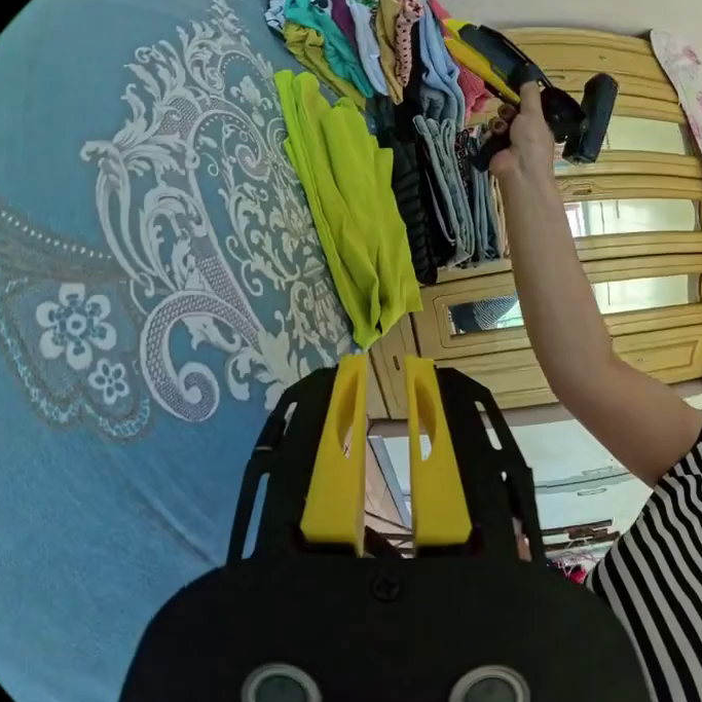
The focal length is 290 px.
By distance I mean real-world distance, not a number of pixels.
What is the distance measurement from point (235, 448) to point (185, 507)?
0.048m

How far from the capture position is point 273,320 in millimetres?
216

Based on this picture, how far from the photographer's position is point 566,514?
1.595 meters

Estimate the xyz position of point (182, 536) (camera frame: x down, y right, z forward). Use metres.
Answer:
(0.092, -0.090, 0.117)

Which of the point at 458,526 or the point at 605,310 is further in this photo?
the point at 605,310

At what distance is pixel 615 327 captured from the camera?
1.042 metres

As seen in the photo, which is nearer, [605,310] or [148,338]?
[148,338]

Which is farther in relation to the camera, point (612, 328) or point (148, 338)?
point (612, 328)

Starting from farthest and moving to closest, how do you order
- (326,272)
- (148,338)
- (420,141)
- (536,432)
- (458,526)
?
(536,432)
(420,141)
(326,272)
(148,338)
(458,526)

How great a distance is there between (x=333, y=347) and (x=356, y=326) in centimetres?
4.0

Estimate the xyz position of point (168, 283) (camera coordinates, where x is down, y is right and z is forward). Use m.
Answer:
(-0.038, -0.101, 0.141)

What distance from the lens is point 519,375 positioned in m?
1.312

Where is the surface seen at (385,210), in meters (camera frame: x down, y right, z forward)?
(-0.220, 0.050, 0.421)

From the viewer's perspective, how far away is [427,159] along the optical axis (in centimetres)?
60.2

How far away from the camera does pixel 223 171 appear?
18.4 centimetres

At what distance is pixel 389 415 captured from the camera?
1807 millimetres

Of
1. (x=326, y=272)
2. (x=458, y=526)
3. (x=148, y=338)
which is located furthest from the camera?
(x=326, y=272)

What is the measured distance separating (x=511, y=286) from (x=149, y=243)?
4.309ft

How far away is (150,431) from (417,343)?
1432 millimetres

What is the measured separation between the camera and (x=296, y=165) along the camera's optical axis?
270 millimetres

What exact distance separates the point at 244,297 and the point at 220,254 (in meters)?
0.033

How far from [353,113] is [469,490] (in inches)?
18.81

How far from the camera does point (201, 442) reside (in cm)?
14.4
